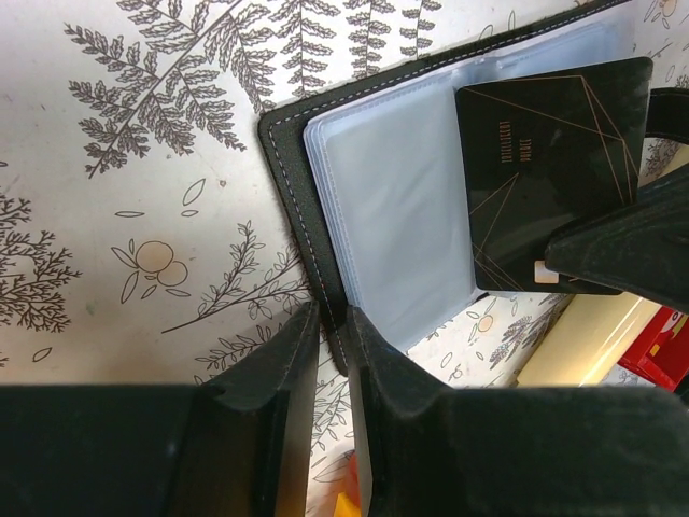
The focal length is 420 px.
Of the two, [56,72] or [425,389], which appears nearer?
[425,389]

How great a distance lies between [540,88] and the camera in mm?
129

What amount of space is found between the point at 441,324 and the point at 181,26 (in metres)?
0.14

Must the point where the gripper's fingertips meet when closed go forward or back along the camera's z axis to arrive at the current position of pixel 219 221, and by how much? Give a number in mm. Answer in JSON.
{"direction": "back", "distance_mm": 24}

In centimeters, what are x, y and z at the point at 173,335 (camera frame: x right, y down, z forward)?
(-5.1, 2.3, 13.3)

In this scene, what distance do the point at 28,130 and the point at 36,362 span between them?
0.208 ft

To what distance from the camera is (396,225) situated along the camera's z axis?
14.6 centimetres

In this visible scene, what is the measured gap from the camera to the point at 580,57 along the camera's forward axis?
15.5cm

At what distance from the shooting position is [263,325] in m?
0.15

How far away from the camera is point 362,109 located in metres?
0.12

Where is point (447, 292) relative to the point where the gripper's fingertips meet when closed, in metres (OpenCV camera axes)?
(0.047, -0.006, 0.022)

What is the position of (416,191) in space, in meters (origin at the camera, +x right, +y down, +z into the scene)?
(0.027, -0.024, 0.145)

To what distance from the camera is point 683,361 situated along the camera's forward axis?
0.795 ft

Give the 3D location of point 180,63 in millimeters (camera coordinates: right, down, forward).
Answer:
(-40, -51, 106)

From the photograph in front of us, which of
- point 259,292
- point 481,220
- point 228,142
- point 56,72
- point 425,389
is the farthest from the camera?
point 481,220

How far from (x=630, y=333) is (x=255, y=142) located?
0.642 feet

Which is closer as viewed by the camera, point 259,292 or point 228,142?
point 228,142

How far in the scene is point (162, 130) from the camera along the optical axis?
0.362ft

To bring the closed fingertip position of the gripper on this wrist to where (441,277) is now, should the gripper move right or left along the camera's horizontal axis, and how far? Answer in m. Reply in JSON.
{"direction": "right", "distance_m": 0.043}

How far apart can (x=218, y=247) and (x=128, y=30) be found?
6.0 cm

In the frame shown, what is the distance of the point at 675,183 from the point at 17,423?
16.9cm

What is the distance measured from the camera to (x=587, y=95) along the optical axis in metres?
0.12

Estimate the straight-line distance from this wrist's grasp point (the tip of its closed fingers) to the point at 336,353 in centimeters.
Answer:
2.1

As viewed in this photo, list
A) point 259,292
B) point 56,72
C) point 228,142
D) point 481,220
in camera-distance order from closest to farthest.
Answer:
1. point 56,72
2. point 228,142
3. point 259,292
4. point 481,220

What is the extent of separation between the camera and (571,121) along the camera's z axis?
0.427ft
